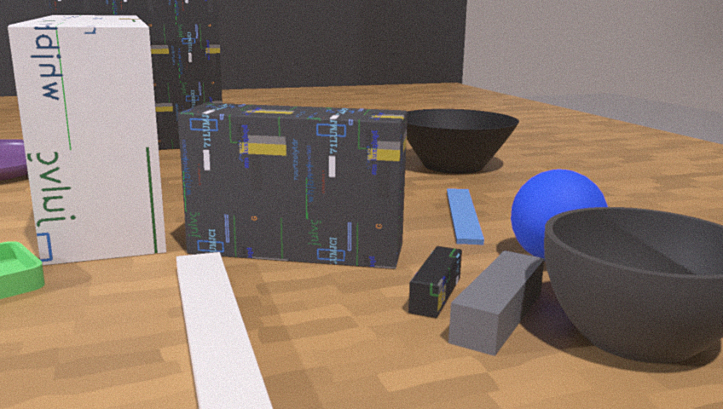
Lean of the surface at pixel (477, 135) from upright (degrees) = 29
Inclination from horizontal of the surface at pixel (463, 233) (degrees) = 0
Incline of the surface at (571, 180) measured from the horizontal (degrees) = 24
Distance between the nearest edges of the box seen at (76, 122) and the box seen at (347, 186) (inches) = 0.5
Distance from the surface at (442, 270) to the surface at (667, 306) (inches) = 4.4
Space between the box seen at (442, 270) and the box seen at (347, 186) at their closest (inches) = 0.9
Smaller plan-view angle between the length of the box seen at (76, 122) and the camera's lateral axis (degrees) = 70
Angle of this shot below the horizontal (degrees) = 17
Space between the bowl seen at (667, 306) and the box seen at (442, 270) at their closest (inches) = 2.0
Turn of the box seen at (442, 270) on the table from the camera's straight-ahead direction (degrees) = 20
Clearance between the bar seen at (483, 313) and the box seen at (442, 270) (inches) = 0.6
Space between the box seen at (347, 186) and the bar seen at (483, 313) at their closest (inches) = 2.4
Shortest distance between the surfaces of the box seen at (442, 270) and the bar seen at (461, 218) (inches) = 2.2
